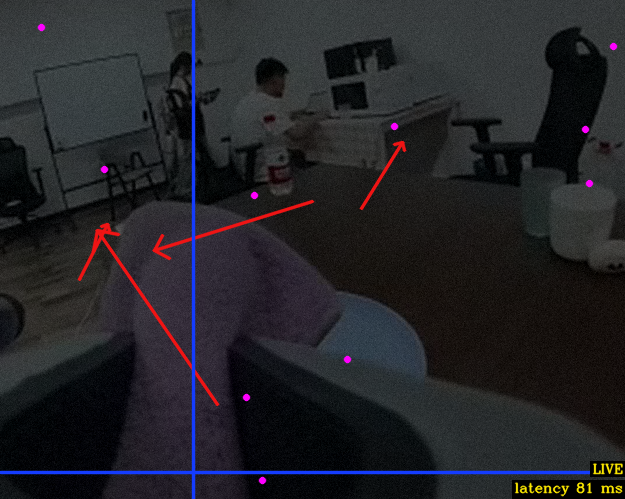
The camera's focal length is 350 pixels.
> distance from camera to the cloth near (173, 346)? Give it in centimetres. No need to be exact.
Estimated at 10 centimeters.
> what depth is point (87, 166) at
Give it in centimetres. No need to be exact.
That's 324 centimeters.
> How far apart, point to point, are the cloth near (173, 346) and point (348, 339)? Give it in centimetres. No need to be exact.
Straight line: 39 centimeters.
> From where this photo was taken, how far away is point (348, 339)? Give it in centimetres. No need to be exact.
Approximately 48 centimeters.
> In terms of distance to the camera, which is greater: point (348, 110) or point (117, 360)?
That would be point (348, 110).
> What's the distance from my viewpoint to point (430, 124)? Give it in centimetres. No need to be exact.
Its depth is about 261 centimeters.
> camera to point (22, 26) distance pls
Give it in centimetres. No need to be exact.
Maybe 245 centimeters.
